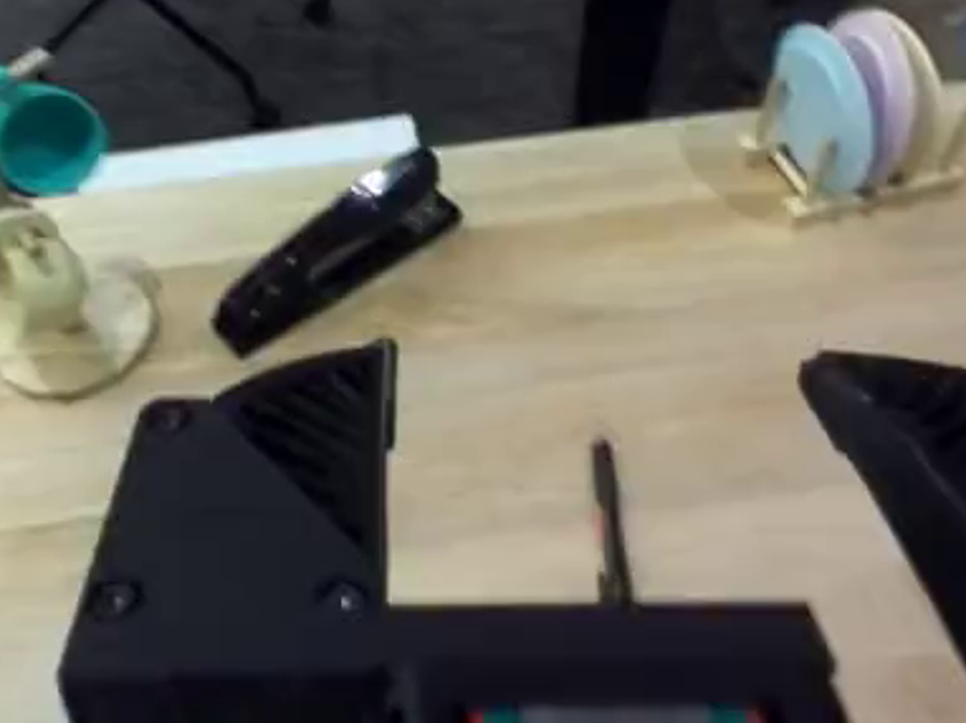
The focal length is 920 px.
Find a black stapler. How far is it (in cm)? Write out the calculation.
Position in the image: (393, 213)
Edge pixels: (212, 323), (437, 182)
Span in pixels = sqrt((437 - 212)^2 + (323 - 182)^2) = 266 px
Real span: about 17.2 cm
Depth = focal length * real span / span in pixels = 920 * 17.2 / 266 = 59.5 cm
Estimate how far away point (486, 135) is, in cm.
209.4
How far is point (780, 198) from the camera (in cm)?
64.7
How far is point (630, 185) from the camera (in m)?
0.663
